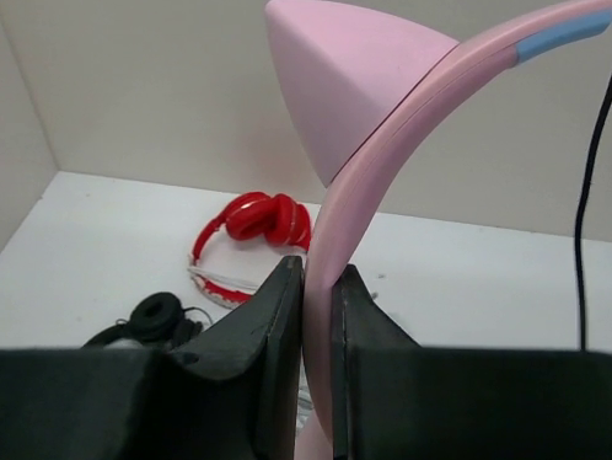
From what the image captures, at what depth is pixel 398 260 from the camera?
2.591 feet

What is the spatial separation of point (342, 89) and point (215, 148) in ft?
2.31

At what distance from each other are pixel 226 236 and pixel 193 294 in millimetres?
119

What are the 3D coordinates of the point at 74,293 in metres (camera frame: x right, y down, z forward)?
(-0.325, 0.089, 0.703)

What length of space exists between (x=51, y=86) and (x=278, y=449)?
0.81m

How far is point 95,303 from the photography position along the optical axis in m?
0.69

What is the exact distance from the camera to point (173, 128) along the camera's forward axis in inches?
30.46

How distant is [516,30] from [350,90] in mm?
40

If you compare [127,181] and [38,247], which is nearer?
[38,247]

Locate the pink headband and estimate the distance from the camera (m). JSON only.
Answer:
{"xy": [468, 67], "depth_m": 0.106}

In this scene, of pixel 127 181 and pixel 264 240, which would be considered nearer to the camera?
pixel 264 240

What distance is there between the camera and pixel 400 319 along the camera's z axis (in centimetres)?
71.4

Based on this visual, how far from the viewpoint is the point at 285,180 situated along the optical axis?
0.83 metres

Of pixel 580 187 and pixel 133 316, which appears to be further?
pixel 580 187

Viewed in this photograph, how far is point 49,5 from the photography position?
25.46 inches

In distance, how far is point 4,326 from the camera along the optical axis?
2.168ft

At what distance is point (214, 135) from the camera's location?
77.5cm

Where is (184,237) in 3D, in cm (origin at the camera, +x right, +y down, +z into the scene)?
(-19.2, 1.2, 78.6)
